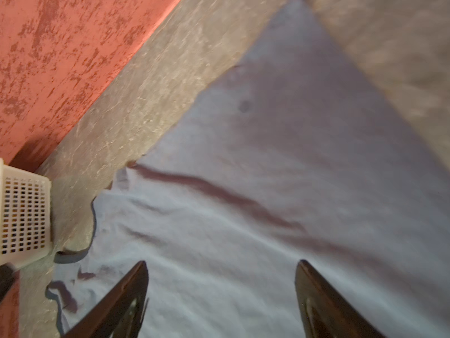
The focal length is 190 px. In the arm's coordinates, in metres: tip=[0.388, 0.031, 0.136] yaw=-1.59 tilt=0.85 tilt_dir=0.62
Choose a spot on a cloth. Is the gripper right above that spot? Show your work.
Cloth: pixel (290, 171)
Going straight down, the gripper lands at: (282, 235)
Error right in the image: about 0.013 m
Error up in the image: about 0.060 m
Image right, in the arm's axes = (cos(yaw), sin(yaw)) = (cos(-1.59), sin(-1.59)) = (-0.019, -1.000)
Image up, in the arm's axes = (-sin(yaw), cos(yaw)) = (1.000, -0.019)
Move = error right * image right + error up * image up = 0.013 * (-0.019, -1.000) + 0.060 * (1.000, -0.019) = (0.060, -0.014) m
Goal = tip + move = (0.388, 0.031) + (0.060, -0.014) = (0.448, 0.017) m
Distance to move = sqrt(0.060^2 + (-0.014)^2) = 0.062 m
Lined up (within 0.02 m)? 0.062 >= 0.02, so no
